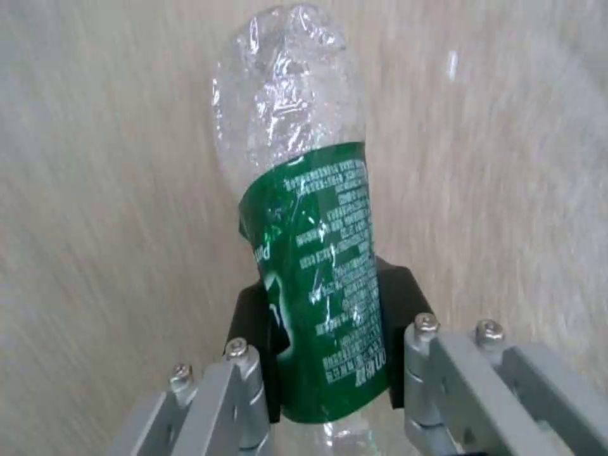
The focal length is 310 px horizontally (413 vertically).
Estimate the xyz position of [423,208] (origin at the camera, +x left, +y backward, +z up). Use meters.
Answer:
(-0.092, -0.238, 0.008)

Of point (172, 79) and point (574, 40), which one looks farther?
point (574, 40)

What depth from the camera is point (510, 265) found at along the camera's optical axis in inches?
9.62

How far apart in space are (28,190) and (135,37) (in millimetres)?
101

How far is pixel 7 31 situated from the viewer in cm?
19.2

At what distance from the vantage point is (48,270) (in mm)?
166

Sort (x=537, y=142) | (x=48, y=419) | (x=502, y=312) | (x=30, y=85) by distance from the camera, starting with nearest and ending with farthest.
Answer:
(x=48, y=419)
(x=30, y=85)
(x=502, y=312)
(x=537, y=142)

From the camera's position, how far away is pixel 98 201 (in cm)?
18.1

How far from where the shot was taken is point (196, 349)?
0.572ft

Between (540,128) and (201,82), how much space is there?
0.307 meters

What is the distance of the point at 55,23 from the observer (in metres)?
0.188

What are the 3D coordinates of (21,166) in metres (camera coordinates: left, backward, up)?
(0.161, -0.176, 0.024)

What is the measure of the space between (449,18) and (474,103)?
72 mm

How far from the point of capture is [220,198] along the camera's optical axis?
0.200 metres

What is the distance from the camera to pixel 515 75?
0.996ft

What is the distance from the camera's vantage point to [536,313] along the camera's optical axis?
0.239m

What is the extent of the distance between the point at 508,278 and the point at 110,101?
0.990 ft

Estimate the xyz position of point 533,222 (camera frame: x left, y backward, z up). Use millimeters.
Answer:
(-196, -262, 0)

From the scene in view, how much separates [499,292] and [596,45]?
29.0cm

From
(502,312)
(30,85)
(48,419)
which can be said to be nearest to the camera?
(48,419)

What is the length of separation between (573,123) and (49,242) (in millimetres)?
442

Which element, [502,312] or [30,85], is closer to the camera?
[30,85]
